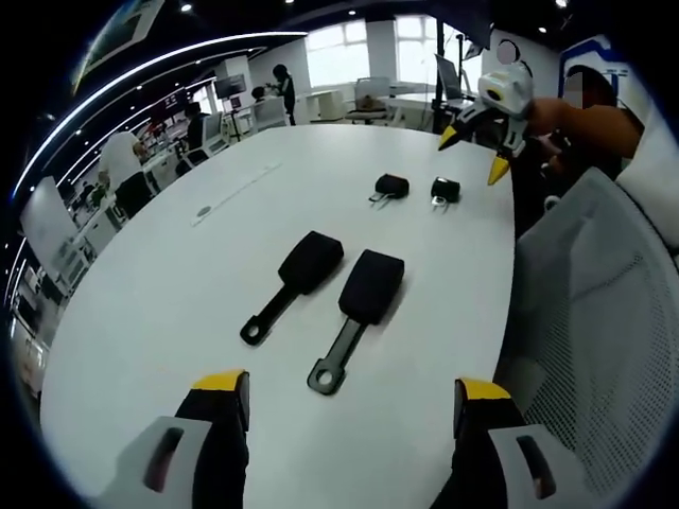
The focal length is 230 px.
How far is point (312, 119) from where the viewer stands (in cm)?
343.9

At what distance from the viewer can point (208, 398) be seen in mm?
70

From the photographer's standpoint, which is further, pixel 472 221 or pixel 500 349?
pixel 472 221

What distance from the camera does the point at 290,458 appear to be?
0.14m

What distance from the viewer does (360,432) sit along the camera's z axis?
0.15 metres

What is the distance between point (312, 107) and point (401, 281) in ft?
14.28

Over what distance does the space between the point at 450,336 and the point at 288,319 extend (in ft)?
0.56

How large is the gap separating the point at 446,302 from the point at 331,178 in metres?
0.34

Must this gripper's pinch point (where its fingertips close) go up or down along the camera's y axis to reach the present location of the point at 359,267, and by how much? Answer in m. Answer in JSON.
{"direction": "up", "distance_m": 0.061}

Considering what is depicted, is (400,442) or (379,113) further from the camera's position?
(379,113)

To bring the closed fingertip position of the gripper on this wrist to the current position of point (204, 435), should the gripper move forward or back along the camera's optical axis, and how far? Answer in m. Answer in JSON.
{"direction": "back", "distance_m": 0.068}

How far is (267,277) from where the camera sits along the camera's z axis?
0.28 metres

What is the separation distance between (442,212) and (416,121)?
2.28 meters

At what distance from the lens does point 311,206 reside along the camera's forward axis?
1.215 ft

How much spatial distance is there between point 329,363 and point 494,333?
0.569 feet

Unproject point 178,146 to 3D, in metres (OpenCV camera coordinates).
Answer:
(-1.970, -1.420, 1.722)

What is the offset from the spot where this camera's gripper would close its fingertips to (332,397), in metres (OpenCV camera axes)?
(-0.019, 0.054, 0.061)

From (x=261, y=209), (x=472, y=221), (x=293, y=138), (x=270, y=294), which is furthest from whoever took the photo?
(x=293, y=138)

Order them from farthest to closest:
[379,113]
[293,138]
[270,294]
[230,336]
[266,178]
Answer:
1. [379,113]
2. [293,138]
3. [266,178]
4. [270,294]
5. [230,336]

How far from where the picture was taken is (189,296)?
0.27m

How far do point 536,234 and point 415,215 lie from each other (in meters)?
0.20

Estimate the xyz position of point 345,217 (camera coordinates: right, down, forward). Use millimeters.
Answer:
(-7, -80, 339)

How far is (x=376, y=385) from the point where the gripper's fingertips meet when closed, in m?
0.08

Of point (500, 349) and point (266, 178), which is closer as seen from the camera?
point (500, 349)

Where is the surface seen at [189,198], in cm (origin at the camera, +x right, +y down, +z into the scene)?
(-45.6, -20.3, 49.4)

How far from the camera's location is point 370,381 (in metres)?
0.18

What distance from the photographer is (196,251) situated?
1.081ft
